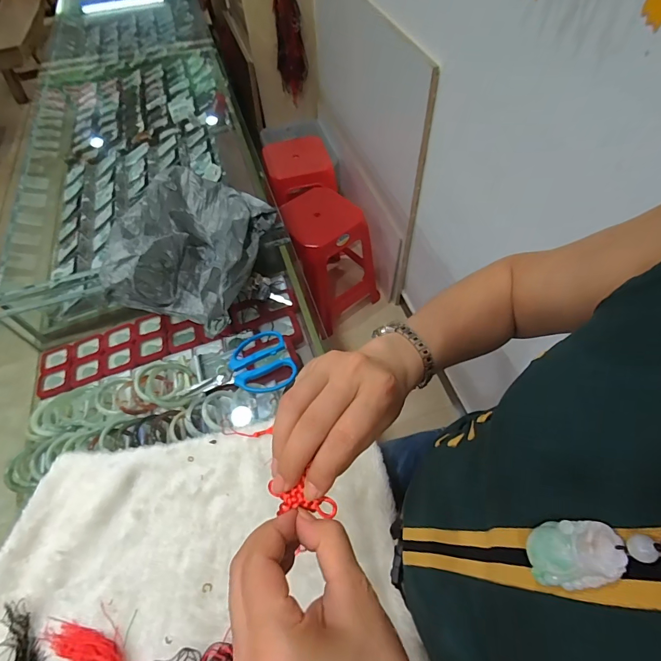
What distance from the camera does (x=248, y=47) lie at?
1.873m

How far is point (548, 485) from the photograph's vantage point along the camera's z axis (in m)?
0.221

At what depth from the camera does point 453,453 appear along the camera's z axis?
0.380 m

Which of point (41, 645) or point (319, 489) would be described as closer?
point (319, 489)

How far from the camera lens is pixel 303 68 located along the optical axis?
199.5 cm

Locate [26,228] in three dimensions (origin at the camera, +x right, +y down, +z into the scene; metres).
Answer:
(-0.764, -0.257, 0.972)

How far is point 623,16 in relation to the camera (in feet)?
1.933

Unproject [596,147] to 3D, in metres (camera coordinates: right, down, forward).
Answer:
(0.503, -0.345, 0.729)

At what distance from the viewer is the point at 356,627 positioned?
0.188 m

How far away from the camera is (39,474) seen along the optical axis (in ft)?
1.926

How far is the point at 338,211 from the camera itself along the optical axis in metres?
1.449

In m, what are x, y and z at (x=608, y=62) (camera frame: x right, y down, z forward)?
(0.438, -0.422, 0.608)

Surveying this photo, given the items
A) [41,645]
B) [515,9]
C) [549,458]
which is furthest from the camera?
[515,9]

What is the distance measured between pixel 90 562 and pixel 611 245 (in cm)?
62.6

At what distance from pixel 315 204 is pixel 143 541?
1.288 metres

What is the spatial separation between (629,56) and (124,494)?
0.943 meters

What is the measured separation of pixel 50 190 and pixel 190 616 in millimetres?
1154

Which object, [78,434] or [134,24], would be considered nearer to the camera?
[78,434]

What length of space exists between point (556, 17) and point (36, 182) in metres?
1.273

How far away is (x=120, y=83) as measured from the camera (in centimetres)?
141.9

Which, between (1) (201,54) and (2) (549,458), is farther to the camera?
(1) (201,54)

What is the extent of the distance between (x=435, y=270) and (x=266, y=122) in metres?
1.468

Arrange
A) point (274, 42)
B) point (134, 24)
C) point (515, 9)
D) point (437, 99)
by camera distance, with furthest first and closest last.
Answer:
point (274, 42), point (134, 24), point (437, 99), point (515, 9)
